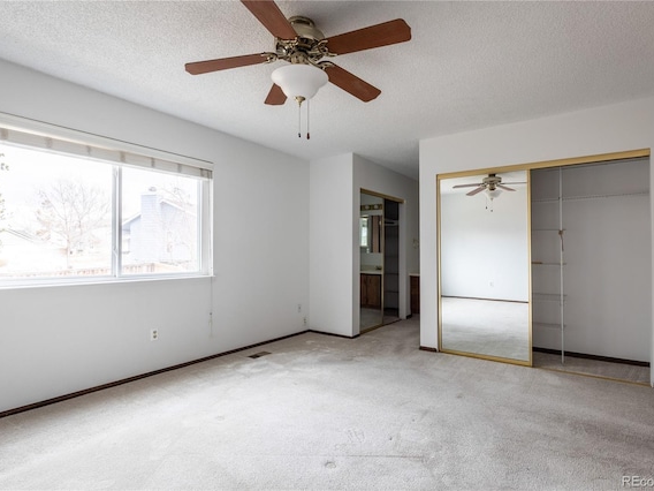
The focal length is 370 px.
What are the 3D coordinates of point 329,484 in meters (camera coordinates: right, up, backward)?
(0.02, -1.22, -1.91)

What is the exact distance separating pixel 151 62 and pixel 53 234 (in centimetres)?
159

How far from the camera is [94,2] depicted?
2.07 metres

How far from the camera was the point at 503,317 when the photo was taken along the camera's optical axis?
14.3ft

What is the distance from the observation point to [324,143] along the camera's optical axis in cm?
473

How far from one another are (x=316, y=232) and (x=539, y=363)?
3259 millimetres

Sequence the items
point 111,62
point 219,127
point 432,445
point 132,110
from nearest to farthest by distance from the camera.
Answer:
point 432,445 → point 111,62 → point 132,110 → point 219,127

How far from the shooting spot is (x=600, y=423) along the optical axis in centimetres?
260

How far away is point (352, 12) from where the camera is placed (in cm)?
212

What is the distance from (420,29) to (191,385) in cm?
327

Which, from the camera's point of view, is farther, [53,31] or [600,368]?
[600,368]

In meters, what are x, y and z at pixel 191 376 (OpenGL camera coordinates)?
(-1.28, -1.24, -3.54)

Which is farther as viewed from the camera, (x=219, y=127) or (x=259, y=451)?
(x=219, y=127)

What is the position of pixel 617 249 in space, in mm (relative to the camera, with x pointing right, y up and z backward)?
(3065, -42, -3925)

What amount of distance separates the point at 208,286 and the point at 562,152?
394cm

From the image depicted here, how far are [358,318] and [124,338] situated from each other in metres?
3.01

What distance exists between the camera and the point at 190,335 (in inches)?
155

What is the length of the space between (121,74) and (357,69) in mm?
1823

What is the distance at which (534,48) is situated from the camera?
8.22 feet

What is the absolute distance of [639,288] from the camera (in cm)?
380

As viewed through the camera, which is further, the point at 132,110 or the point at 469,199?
the point at 469,199

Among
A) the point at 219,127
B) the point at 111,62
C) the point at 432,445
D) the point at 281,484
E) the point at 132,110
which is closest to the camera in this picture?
the point at 281,484

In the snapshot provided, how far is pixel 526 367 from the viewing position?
12.7ft
